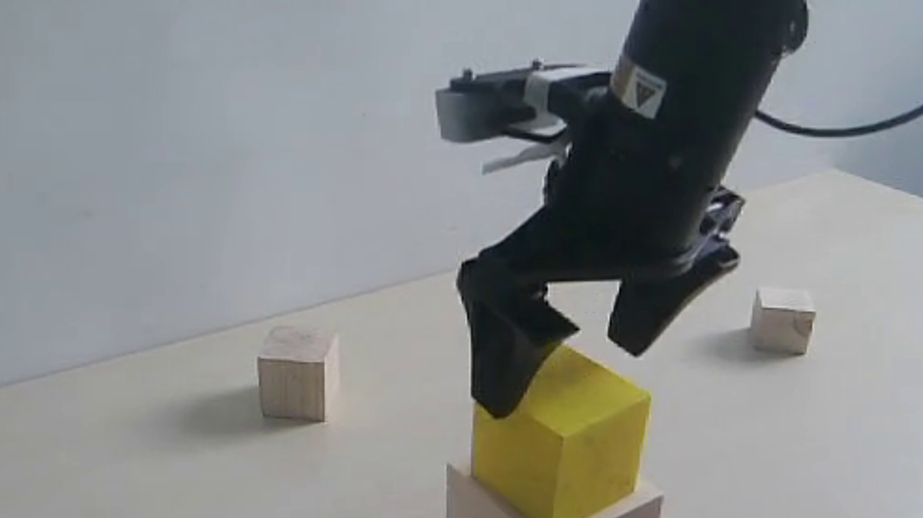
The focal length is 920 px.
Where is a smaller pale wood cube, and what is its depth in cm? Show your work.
Pixel: (299, 359)
Endpoints: (298, 329), (298, 419)
Apparent size = 419 − 329 = 90 px
True size ≈ 6.6 cm
Depth = focal length × true size / apparent size = 920 × 6.6 / 90 = 67.5 cm
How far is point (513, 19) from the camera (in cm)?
79.4
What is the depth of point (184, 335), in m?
0.78
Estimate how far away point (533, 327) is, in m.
0.40
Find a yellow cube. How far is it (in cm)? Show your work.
Pixel: (561, 458)
Endpoints: (512, 504), (612, 372)
Apparent size = √((612 − 512)² + (504 − 372)²) = 166 px
True size ≈ 8.1 cm
Depth = focal length × true size / apparent size = 920 × 8.1 / 166 = 44.9 cm
